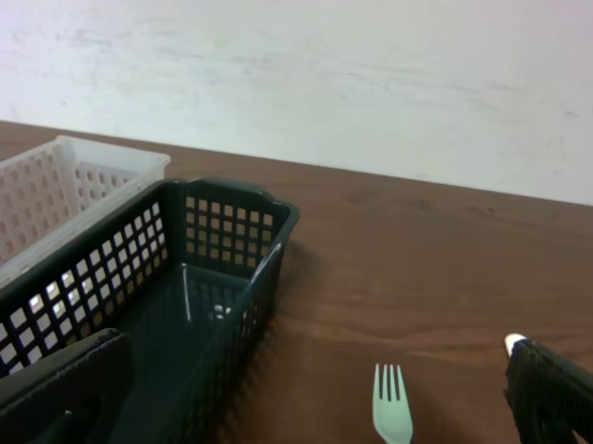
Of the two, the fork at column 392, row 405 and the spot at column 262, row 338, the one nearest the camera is the fork at column 392, row 405.
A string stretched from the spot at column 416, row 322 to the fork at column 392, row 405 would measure 89mm.
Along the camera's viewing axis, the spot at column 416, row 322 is 344mm out.
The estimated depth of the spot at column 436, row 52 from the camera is 490mm.
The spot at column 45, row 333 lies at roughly 254mm from the camera.
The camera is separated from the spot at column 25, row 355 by 243mm.
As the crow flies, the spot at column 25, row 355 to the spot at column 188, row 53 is 429mm.
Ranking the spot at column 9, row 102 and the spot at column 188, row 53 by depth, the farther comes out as the spot at column 9, row 102.
